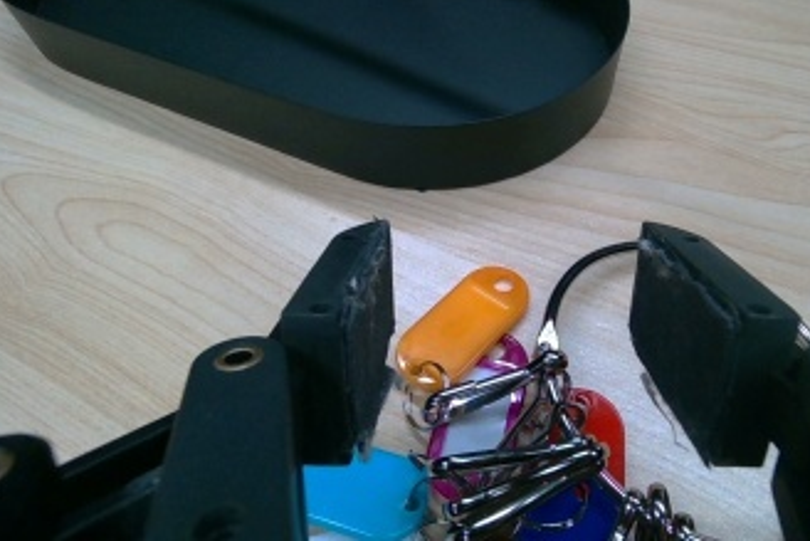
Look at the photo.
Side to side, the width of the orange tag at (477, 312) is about 2.0 centimeters.
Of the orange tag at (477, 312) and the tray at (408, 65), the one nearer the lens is the orange tag.
